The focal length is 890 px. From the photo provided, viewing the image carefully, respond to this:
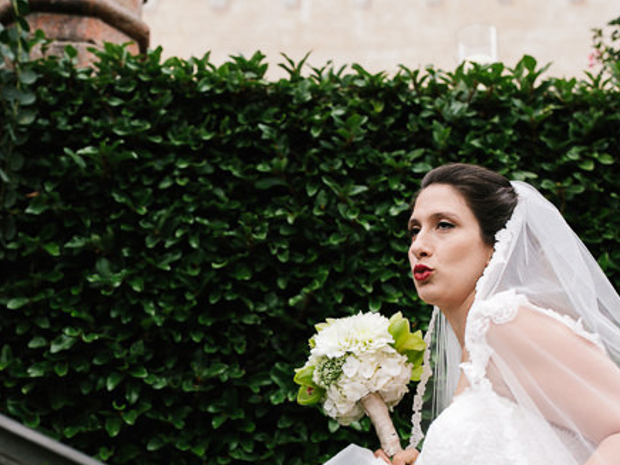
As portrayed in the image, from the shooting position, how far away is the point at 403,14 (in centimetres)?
759

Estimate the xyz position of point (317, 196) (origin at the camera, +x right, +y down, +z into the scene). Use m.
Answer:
(0.03, -0.14, 3.53)

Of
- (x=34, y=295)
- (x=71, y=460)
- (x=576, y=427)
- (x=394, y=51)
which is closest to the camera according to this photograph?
(x=71, y=460)

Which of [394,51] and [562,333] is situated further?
[394,51]

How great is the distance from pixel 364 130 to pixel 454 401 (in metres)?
1.56

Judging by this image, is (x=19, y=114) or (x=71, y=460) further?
(x=19, y=114)

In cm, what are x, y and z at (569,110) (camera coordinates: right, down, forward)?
(109, -51, 385)

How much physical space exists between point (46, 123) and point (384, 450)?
1.89 m

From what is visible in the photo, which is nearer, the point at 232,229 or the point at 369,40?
the point at 232,229

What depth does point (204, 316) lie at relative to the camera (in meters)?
3.34

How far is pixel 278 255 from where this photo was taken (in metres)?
3.42

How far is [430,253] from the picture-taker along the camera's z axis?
2543 mm

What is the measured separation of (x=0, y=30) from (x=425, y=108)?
67.6 inches

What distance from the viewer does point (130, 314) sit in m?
3.31

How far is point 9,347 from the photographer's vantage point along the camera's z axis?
3242mm

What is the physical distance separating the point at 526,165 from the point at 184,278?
149cm

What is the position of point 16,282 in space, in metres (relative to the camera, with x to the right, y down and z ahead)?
(-1.11, 0.19, 3.29)

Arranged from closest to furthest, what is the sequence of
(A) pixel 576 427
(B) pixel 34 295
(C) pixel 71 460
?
1. (C) pixel 71 460
2. (A) pixel 576 427
3. (B) pixel 34 295

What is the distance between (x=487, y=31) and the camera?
751cm

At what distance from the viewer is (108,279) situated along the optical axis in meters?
3.29

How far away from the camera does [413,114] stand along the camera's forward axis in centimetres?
376

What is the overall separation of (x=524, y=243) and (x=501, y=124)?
1.33 meters

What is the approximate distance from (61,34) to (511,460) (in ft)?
10.2
